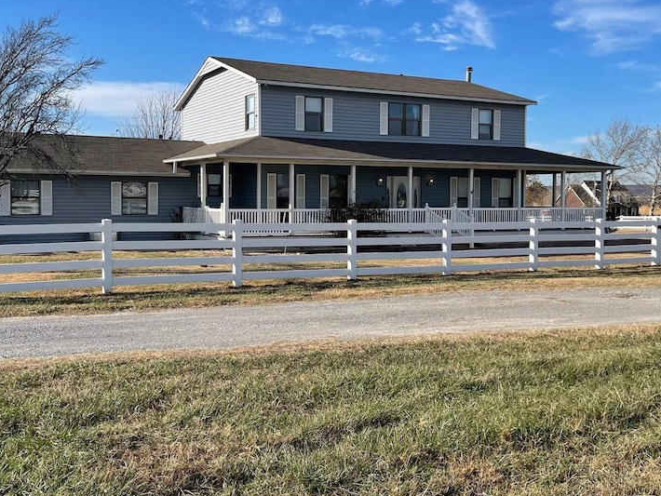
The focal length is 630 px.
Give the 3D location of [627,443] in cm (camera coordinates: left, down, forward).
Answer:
(-193, 127, 426)

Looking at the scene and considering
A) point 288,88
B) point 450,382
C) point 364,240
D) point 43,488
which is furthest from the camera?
point 288,88

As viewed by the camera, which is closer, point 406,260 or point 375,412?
point 375,412

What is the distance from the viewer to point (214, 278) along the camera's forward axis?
11.6 metres

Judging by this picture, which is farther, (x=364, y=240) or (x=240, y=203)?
(x=240, y=203)

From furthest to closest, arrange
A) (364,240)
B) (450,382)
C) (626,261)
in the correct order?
1. (626,261)
2. (364,240)
3. (450,382)

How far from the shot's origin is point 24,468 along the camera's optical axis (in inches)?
141

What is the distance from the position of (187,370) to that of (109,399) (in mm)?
910

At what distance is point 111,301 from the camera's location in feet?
32.5

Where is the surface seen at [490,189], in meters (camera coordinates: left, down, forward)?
(-7.09, -2.63, 28.42)

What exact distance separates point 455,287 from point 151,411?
8519 millimetres

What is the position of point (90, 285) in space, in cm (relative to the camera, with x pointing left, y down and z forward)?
(408, 63, 1050)

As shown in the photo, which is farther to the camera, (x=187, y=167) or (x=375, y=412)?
(x=187, y=167)

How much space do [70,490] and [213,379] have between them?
196 centimetres

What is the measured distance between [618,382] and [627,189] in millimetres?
55122

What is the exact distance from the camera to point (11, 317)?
28.1ft

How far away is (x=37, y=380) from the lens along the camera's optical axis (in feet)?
16.9

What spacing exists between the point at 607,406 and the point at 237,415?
2.71 m

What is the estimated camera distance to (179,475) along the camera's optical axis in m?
3.57

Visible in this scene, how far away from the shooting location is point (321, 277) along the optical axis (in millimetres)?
12892

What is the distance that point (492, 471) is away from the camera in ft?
12.5

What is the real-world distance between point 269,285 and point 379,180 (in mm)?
14677

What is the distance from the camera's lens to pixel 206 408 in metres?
4.56
